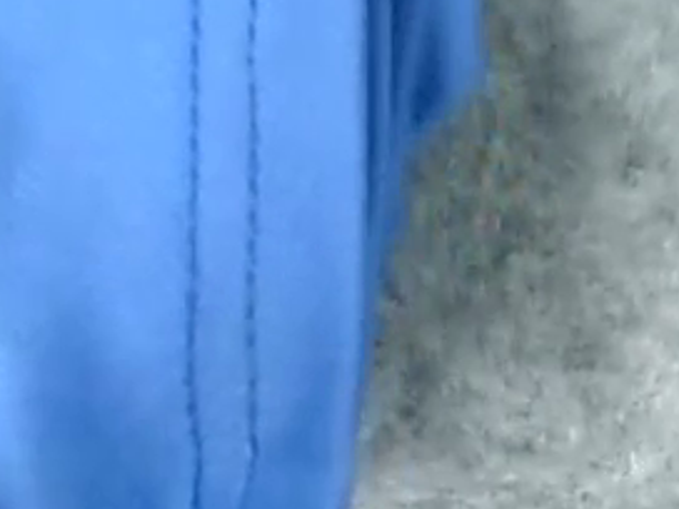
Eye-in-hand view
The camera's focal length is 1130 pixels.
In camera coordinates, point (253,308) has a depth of 10.5 cm.
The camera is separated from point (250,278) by 10.5 cm.
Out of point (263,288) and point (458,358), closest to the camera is point (263,288).
